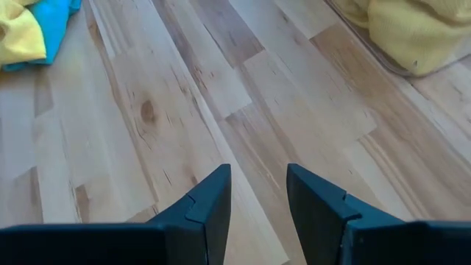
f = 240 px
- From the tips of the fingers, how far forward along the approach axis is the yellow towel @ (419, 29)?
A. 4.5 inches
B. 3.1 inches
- A
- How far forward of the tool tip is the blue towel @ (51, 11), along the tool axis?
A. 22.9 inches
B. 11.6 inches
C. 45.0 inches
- B
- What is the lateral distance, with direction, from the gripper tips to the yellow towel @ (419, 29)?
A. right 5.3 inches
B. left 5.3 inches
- A
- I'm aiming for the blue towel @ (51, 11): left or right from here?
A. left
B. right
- A
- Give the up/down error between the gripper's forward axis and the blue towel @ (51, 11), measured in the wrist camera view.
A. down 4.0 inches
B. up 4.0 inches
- B
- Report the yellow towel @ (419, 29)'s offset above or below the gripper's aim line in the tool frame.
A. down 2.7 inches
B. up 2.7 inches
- B
